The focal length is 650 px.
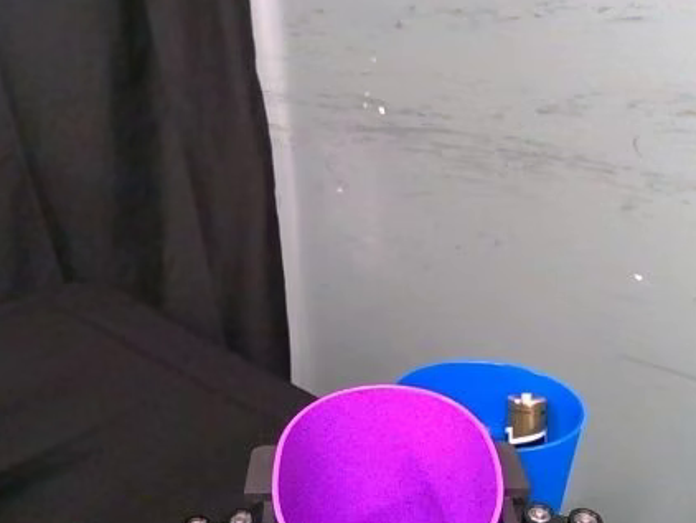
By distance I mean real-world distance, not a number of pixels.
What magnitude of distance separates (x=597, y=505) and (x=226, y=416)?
0.468 metres

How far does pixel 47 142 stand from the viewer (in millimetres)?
769

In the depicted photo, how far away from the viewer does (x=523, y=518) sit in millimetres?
143

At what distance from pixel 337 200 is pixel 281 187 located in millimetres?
104

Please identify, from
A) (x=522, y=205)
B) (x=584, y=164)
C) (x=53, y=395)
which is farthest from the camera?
(x=522, y=205)

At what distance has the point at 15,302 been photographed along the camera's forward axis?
783 millimetres

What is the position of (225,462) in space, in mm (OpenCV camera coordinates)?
(-92, 150, 482)

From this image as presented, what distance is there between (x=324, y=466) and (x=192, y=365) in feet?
1.570

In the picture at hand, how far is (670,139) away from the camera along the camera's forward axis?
567 millimetres

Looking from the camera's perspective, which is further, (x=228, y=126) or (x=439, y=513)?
(x=228, y=126)

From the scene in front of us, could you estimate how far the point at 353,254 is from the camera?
0.914 meters

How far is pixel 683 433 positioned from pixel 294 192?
58.8cm

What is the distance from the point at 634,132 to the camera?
0.588 metres

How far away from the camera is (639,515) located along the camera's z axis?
71.4cm

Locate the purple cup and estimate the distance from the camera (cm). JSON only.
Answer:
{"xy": [386, 495], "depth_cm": 17.2}

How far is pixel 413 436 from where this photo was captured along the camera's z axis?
0.166 metres

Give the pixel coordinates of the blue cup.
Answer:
(550, 442)

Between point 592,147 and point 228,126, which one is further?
point 228,126

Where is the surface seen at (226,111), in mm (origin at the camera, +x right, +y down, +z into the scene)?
(-163, -202, 870)
